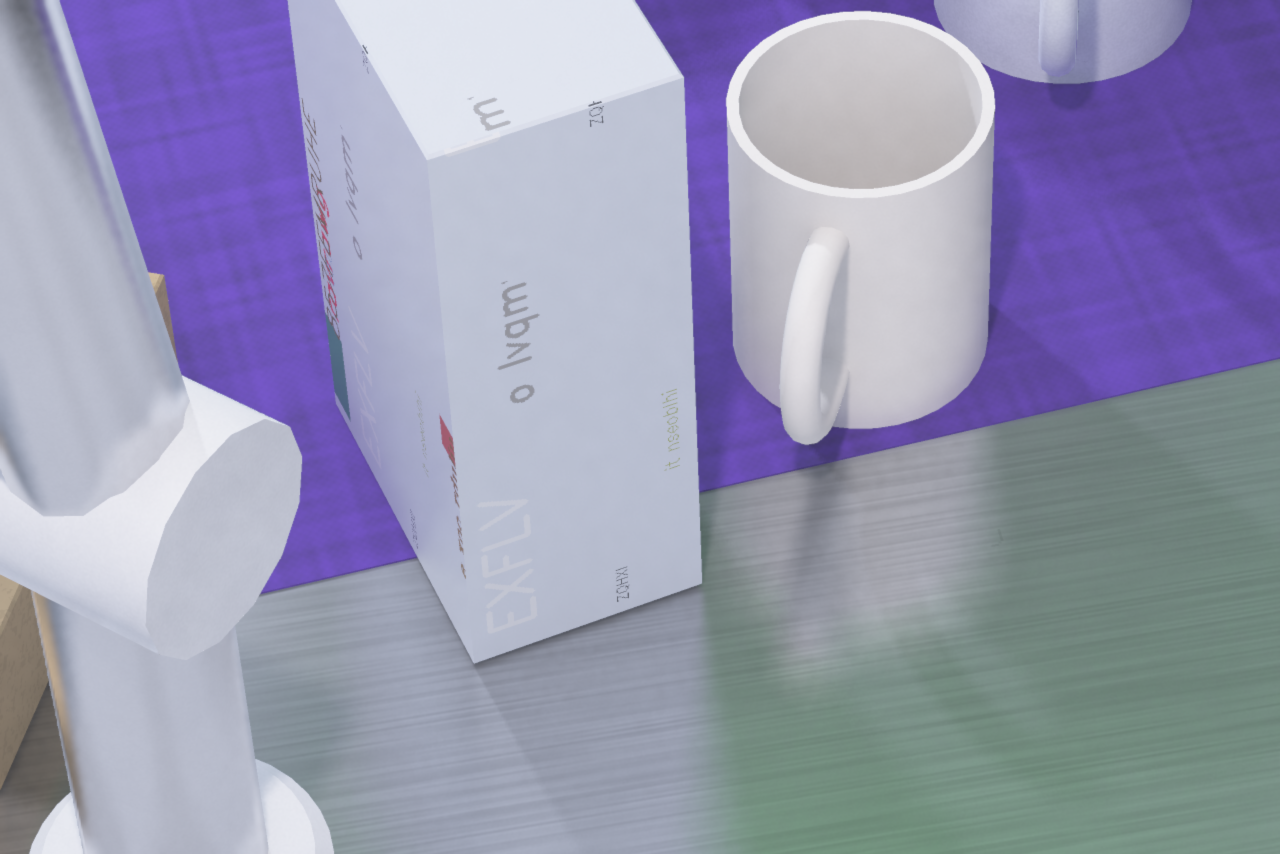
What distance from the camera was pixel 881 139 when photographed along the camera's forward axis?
3.994 ft

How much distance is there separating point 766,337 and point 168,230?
174mm

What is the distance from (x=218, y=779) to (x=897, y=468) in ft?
0.779

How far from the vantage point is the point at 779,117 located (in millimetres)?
1202

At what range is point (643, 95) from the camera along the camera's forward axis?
1.043 m

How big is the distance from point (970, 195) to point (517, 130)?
6.62 inches

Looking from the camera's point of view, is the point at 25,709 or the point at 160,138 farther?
the point at 160,138

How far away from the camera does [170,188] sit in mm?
1274

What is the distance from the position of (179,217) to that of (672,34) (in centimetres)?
14.8

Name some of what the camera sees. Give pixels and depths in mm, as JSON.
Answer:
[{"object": "mug", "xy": [860, 261], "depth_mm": 1161}]

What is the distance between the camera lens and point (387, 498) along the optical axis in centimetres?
119.4

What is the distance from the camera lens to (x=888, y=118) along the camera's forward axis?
1.211m

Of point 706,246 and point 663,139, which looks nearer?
point 663,139

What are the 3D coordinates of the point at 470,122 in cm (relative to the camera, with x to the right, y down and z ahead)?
(-3.7, -6.7, 103.6)

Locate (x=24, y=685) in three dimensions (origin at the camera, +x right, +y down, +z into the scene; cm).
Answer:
(-14.9, 6.2, 114.1)

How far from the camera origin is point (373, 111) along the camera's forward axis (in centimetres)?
106.4

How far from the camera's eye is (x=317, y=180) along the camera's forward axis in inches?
45.20

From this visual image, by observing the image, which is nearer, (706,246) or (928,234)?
(928,234)
